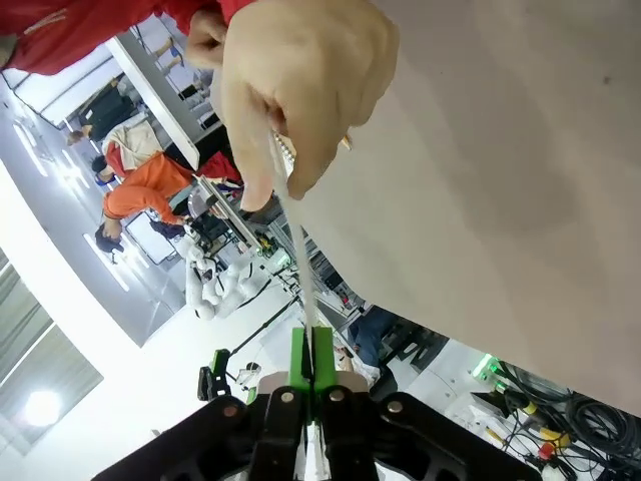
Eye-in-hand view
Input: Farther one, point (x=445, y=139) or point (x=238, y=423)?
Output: point (x=445, y=139)
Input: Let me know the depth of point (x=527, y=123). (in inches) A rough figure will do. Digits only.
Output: 8
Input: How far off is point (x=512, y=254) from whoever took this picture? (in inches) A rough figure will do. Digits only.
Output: 12
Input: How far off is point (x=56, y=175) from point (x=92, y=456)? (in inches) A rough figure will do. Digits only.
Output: 150
